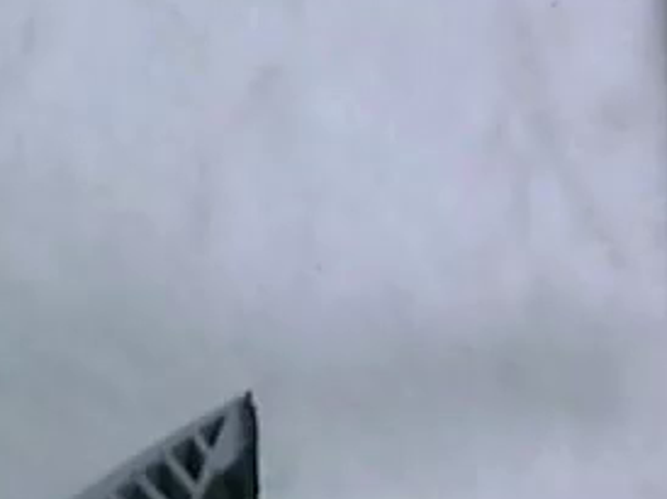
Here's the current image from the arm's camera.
Question: Would you say the point at (495,307) sits under 0.099 meters away from the camera?
Answer: No

Question: Would you say the point at (266,152) sits under 0.087 meters away from the camera?
Answer: No

Question: Would you say the point at (178,402) sits under 0.06 meters away from the camera?
Answer: No

Question: Would you say the point at (300,37) sits under 0.26 meters away from the camera?
Answer: Yes

Question: Would you say the point at (351,271) sits under 0.06 meters away from the camera?
Answer: No

Question: Would you say the point at (568,164) sits under 0.3 meters away from the camera?
Answer: Yes

Question: Could you estimate how far the point at (101,169) is from the camera?
Answer: 0.149 meters

Question: Straight-line distance, the point at (495,307) to the point at (568,164)?
Answer: 0.021 meters

